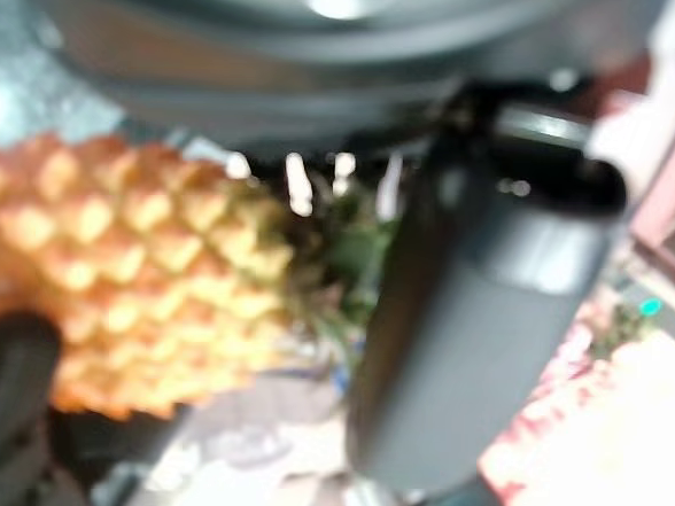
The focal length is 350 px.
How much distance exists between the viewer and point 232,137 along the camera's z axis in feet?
0.25

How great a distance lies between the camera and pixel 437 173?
0.200 feet

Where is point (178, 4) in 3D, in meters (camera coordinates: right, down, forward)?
(-0.021, -0.033, 0.047)

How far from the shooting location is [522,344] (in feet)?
0.21

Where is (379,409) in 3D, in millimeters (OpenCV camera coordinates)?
(11, 41, 90)

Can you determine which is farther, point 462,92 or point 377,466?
point 377,466

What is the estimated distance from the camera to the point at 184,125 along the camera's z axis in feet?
0.23

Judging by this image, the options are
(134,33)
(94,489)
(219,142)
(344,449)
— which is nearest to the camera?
(134,33)

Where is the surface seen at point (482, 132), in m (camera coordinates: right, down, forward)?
(0.024, -0.020, 0.057)

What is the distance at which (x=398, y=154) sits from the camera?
3.57 inches

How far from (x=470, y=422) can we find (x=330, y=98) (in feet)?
0.25

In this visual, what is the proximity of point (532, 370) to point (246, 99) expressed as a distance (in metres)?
0.08

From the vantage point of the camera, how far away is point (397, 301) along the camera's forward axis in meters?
0.08

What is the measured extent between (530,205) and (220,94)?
2.09 inches

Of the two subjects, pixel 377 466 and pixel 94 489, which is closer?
pixel 377 466

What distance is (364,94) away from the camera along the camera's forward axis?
0.06 meters

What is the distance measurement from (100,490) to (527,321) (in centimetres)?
21.9

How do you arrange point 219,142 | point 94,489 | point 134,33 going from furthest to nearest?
point 94,489, point 219,142, point 134,33

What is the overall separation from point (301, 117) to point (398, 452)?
87mm

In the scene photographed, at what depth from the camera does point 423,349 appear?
0.07 meters

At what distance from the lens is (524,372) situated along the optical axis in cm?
7.0

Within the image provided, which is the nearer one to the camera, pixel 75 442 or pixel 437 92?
pixel 437 92

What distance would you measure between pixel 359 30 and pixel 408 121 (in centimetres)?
2.5
